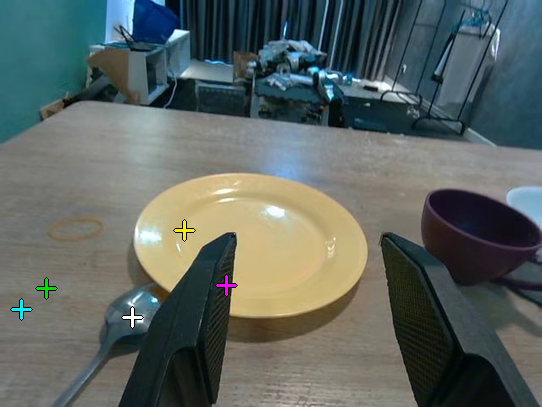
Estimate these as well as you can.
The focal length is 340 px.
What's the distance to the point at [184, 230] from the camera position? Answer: From where the picture was taken, the point at [184, 230] is about 30.8 cm away.
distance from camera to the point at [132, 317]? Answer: From the viewpoint of this photo, the point at [132, 317] is 22.4 cm away.
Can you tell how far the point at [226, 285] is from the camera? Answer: The camera sees the point at [226, 285] at a depth of 9.1 cm.
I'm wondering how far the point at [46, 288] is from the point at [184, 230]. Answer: The estimated distance from the point at [46, 288] to the point at [184, 230] is 11.0 cm.
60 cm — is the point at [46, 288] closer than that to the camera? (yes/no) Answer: Yes.
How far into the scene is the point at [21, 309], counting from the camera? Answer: The point at [21, 309] has a depth from the camera of 22.9 cm.
